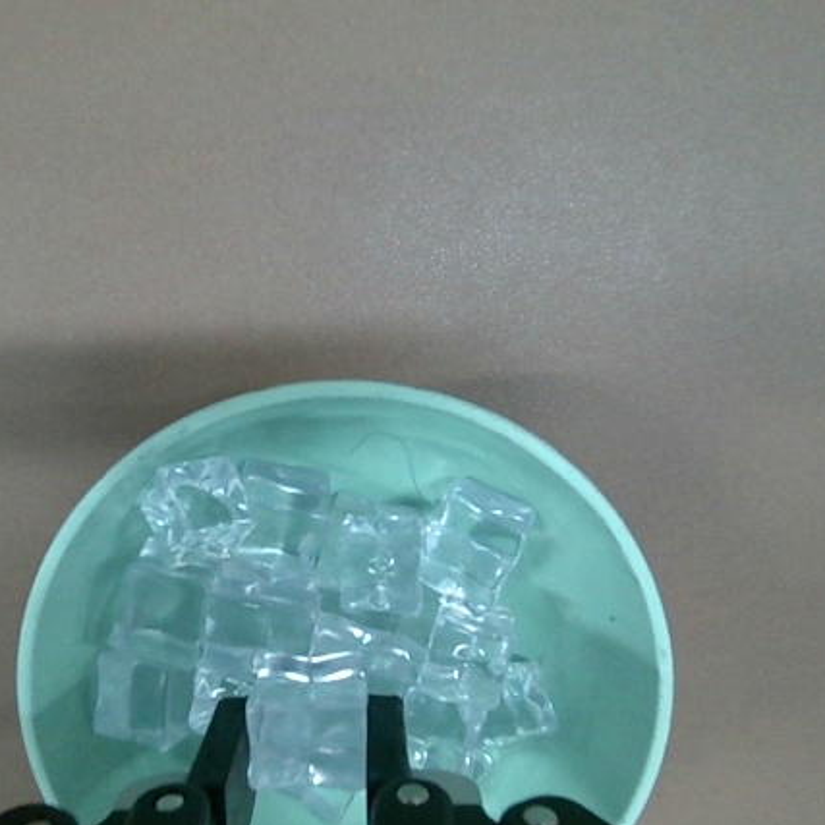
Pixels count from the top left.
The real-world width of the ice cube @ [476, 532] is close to 24 mm.
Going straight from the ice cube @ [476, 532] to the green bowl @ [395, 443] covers 29 mm.
